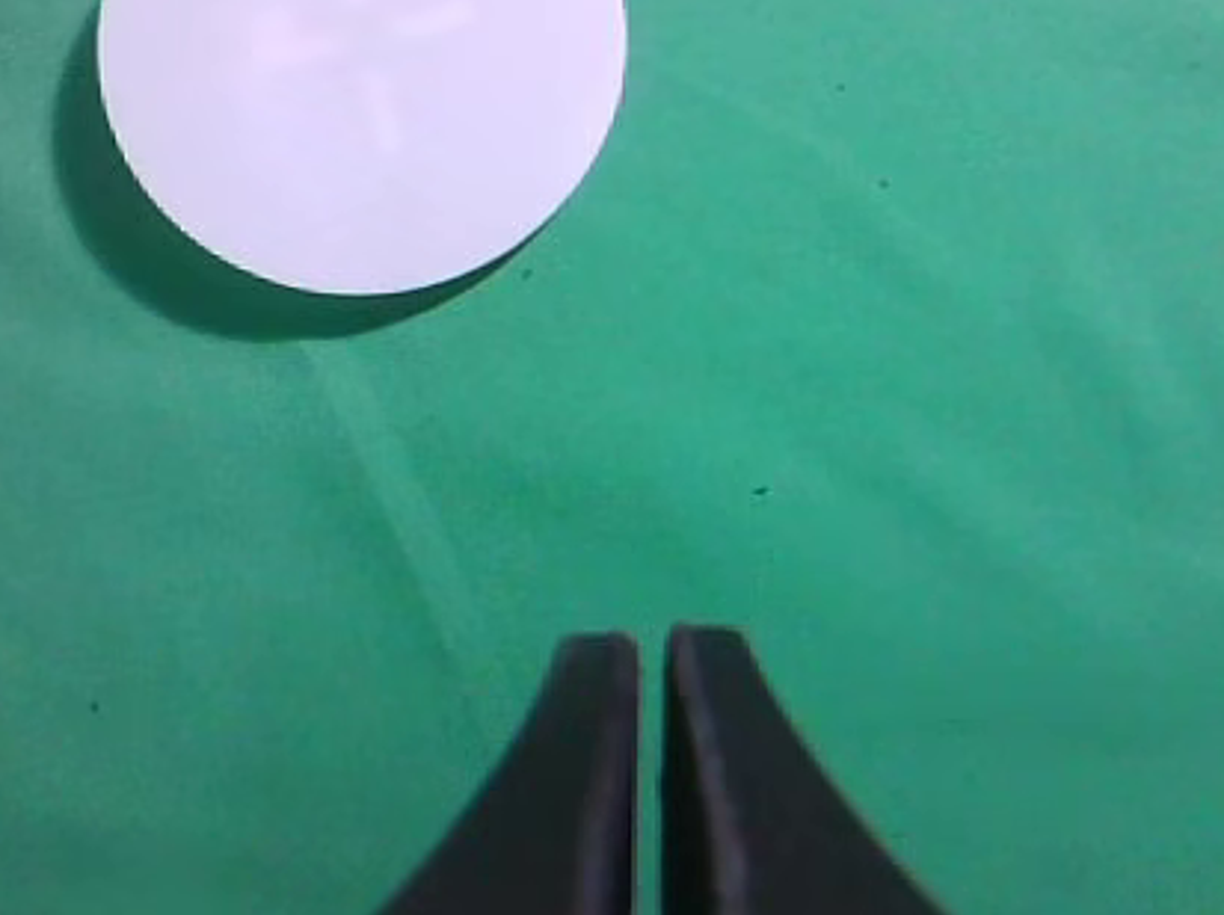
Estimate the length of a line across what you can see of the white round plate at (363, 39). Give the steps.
Real size: about 12.0 cm
Edges: (96, 42), (626, 42)
Size in pixels = 626 - 96 = 530 px
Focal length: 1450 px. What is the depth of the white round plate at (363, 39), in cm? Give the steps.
Distance = focal length * real size / size in pixels = 1450 * 12.0 / 530 = 32.8 cm
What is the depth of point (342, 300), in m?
0.330
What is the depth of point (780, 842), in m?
0.085
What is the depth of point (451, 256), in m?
0.322
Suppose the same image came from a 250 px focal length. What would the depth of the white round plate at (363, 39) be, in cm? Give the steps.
Distance = focal length * real size / size in pixels = 250 * 12.0 / 530 = 5.7 cm
